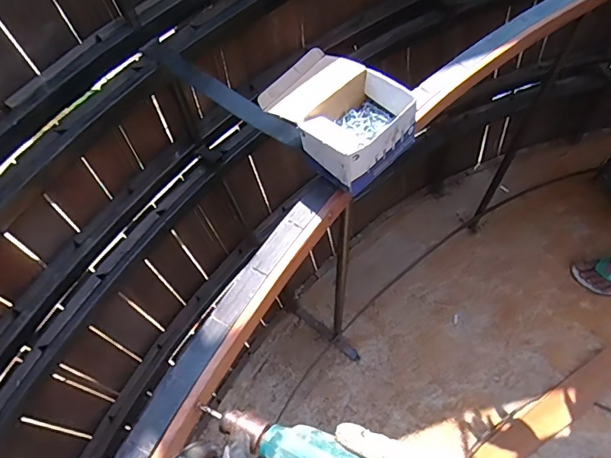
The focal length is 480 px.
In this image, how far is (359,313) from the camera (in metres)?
1.378

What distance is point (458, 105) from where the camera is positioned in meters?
1.362

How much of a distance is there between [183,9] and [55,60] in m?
0.226

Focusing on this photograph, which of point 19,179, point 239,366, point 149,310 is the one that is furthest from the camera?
point 239,366

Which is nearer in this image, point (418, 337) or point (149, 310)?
point (149, 310)

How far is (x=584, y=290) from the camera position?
139.7 cm

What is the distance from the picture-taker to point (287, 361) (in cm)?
133.6

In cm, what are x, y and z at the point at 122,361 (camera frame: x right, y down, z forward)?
(-38.5, 27.9, 99.8)

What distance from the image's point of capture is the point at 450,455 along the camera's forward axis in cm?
119.3

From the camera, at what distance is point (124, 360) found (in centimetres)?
100.4

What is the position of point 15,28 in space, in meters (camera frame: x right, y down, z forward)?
(-0.396, -0.274, 0.643)

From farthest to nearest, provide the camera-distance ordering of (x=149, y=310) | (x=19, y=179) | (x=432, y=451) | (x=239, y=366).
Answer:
1. (x=239, y=366)
2. (x=432, y=451)
3. (x=149, y=310)
4. (x=19, y=179)

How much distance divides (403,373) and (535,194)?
731 mm

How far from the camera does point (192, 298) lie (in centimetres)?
112.4

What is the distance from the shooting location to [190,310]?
3.647ft

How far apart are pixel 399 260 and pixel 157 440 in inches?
43.75

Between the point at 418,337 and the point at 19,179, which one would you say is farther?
the point at 418,337

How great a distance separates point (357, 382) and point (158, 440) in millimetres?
894

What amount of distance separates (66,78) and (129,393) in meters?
0.663

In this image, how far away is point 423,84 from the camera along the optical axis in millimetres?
701

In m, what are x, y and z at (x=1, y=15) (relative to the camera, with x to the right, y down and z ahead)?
(-0.404, -0.283, 0.624)

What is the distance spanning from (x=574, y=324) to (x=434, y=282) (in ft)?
1.311
